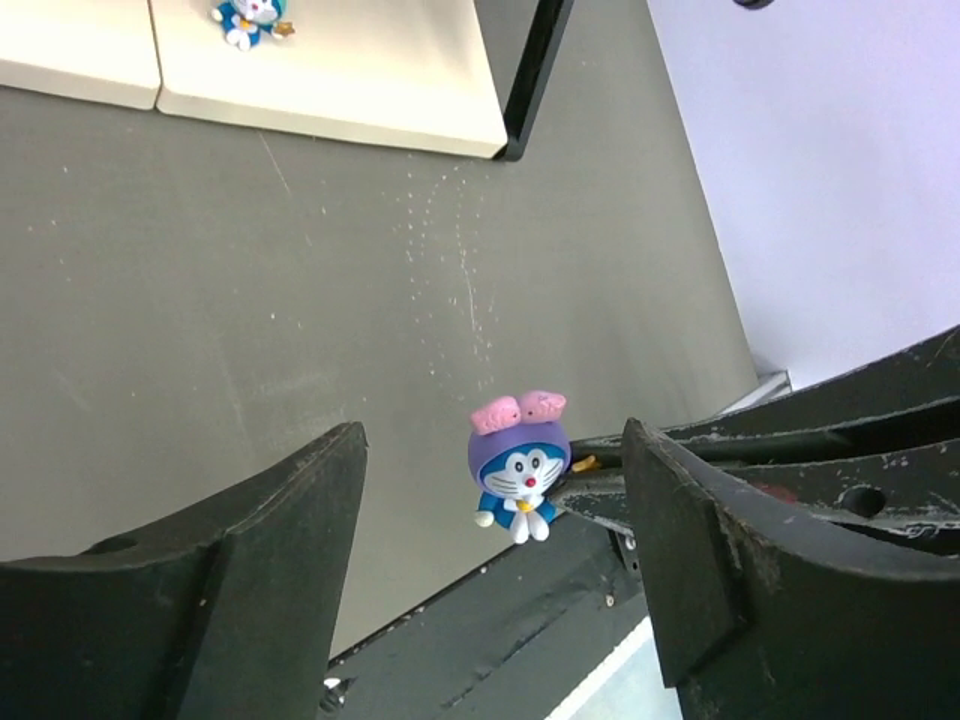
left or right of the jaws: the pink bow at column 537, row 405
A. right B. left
A.
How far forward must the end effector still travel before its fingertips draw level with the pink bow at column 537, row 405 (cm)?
1.0 centimetres
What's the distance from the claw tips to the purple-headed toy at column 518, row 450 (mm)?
10 millimetres
